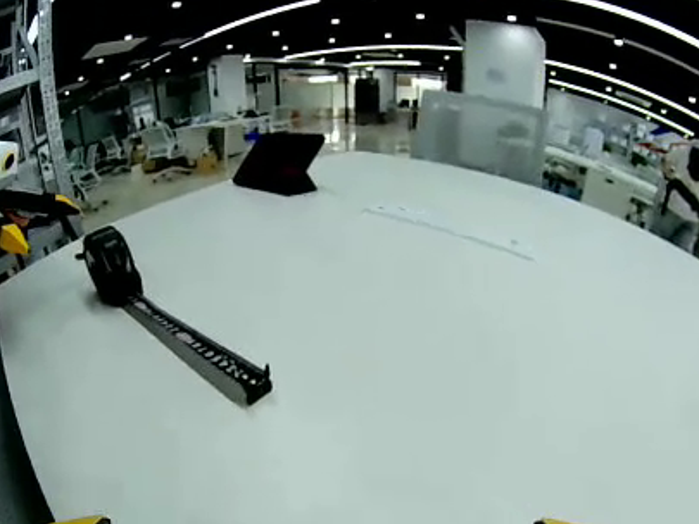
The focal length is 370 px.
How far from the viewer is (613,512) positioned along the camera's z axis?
151mm

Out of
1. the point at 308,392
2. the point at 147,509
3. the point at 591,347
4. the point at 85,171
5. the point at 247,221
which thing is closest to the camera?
the point at 147,509

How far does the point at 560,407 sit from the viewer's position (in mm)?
238

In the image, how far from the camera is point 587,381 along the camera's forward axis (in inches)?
10.38

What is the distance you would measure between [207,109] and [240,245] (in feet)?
20.502

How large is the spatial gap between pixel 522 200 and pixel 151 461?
2.681 ft

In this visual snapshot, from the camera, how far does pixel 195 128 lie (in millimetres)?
4514

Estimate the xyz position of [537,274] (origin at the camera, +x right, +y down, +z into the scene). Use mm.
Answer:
(244, 6, 432)

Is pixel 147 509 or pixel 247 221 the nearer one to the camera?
pixel 147 509

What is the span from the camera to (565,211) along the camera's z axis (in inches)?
28.89

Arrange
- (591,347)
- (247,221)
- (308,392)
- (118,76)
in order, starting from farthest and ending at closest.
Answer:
(118,76), (247,221), (591,347), (308,392)

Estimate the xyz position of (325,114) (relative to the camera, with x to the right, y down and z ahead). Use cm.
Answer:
(-36.9, -259.8, 600.9)

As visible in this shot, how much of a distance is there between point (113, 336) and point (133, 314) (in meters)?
0.038

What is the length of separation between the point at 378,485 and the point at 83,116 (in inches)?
254.54

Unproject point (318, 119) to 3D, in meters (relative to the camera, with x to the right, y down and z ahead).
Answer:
(-0.480, -2.463, 5.920)

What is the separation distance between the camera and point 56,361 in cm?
27.1

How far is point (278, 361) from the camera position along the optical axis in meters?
0.281

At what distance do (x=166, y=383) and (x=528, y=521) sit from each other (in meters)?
0.282

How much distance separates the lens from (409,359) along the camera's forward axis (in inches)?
11.27

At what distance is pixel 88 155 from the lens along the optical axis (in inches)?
167.92

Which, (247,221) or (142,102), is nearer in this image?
(247,221)

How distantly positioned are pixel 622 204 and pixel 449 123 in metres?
1.814
